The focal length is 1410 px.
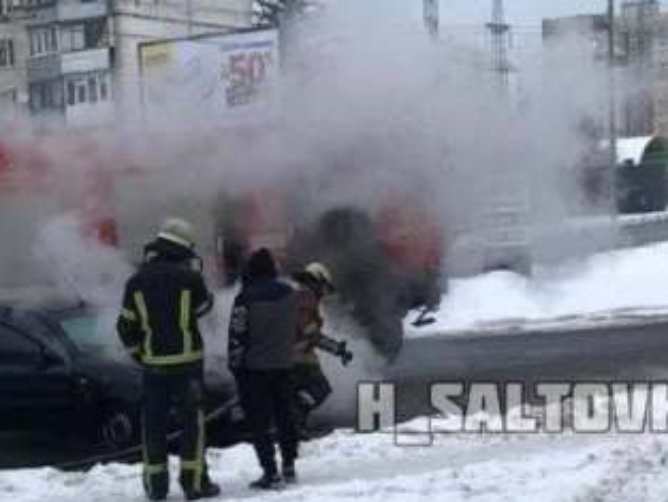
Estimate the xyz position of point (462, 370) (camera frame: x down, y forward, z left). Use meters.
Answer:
(1.37, 16.71, -1.46)

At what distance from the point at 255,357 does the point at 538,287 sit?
51.8ft

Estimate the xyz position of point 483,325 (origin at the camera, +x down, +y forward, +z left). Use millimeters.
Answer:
(1202, 23605, -2420)

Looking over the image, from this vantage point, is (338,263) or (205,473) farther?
(338,263)

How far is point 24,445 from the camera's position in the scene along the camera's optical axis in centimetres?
1275

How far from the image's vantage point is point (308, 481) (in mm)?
9080

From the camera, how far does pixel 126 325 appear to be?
28.4 ft

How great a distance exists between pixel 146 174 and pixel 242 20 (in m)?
28.5

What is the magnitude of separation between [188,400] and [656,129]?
191ft

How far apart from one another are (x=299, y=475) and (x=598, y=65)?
754 centimetres

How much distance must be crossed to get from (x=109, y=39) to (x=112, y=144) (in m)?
29.3

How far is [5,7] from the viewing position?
52.1m

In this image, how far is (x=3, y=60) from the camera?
5129cm

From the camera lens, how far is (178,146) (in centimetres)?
1421

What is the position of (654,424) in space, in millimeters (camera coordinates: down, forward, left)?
(1215, 10441, -2260)

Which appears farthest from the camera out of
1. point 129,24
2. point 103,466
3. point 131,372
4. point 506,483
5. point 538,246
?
point 129,24

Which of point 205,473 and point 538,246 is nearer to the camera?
point 205,473

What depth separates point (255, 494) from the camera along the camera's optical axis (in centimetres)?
860

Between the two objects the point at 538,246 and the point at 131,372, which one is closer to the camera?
the point at 131,372

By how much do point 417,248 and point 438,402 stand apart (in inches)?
59.6

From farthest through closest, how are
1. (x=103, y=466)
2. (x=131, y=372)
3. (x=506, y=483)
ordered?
1. (x=131, y=372)
2. (x=103, y=466)
3. (x=506, y=483)

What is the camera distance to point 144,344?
861 cm

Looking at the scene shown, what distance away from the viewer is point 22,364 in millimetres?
12335
